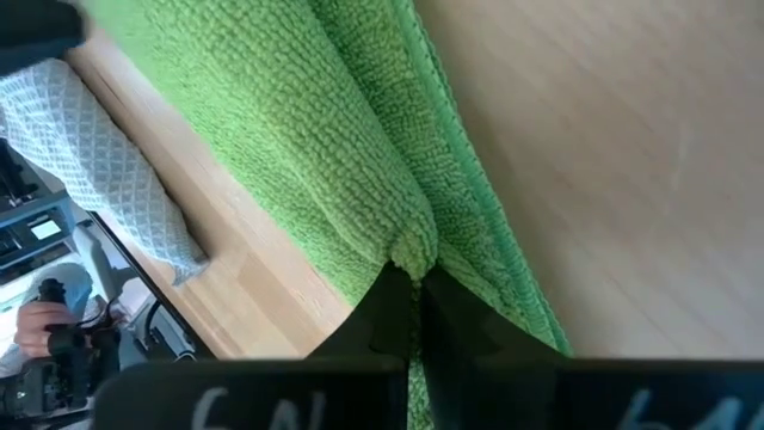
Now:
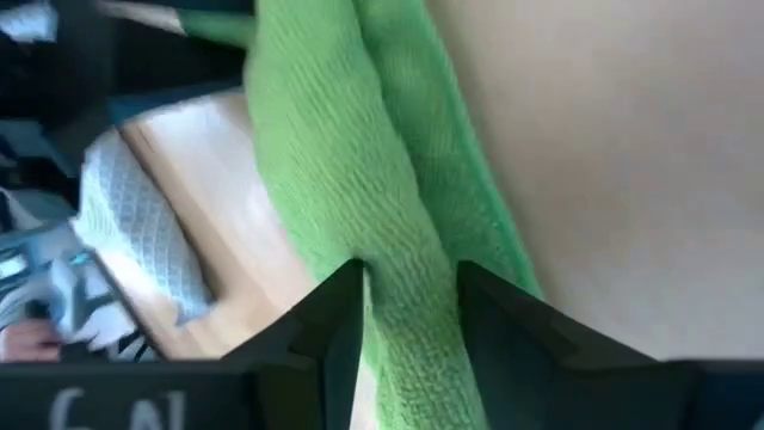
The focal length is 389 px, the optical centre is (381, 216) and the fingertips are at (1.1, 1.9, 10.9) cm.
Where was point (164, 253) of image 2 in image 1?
[145, 212]
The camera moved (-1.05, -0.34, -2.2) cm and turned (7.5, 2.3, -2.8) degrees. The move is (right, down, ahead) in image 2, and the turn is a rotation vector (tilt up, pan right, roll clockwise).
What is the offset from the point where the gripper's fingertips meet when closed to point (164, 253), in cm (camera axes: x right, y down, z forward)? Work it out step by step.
Match in image 1: (145, 212)
Lens distortion: small
With the camera's turn undone = (145, 212) rotated by (-7.5, -2.3, 2.8) degrees = (121, 251)
Disparity in x = 121 - 164 = -43 px
Pixels from centre = 121 - 381 = -260 px
Depth = (focal length * move right - pixels from centre * move ahead) / disparity = (389 * (-1.05) - (-260) * (-2.2)) / (-43) = (-408.45 - 572) / (-43) = -980.45 / (-43) = 22.8 cm
Right of the camera: about -12.9 cm
Down from the camera: about 2.2 cm
From the fingertips = (right, down, depth) - fingertips = (-12.9, 2.2, 22.8) - (1.1, 1.9, 10.9) = (-14.0, 0.3, 11.9) cm
Would the fingertips close on that exact spot? no
